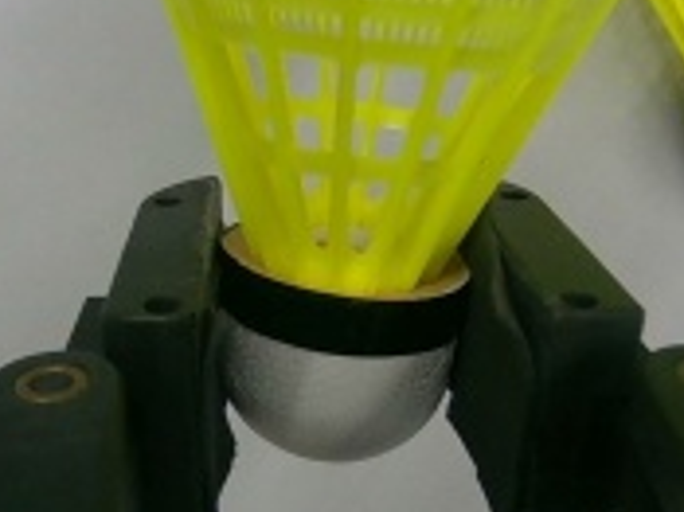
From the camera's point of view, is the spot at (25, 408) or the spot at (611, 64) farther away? the spot at (611, 64)
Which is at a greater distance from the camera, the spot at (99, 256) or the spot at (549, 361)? the spot at (99, 256)
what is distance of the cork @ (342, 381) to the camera about 80 mm
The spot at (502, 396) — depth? about 84 mm
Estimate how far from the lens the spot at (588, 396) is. about 78 mm
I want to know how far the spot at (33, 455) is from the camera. about 64 mm
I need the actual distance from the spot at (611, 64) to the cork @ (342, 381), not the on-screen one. about 132 mm
